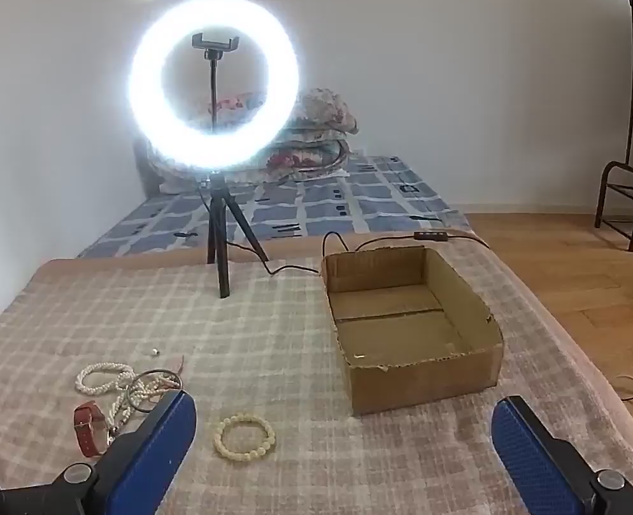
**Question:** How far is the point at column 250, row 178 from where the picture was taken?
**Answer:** 1.38 m

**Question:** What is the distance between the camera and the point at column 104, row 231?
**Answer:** 1.07 m

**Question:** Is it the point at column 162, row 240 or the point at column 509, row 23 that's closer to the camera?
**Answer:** The point at column 162, row 240

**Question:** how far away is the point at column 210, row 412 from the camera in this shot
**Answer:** 0.38 m

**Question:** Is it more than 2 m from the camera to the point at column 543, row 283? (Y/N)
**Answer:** N

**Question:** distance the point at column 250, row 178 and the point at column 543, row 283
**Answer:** 1.12 m

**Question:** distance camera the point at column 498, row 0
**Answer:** 1.47 m

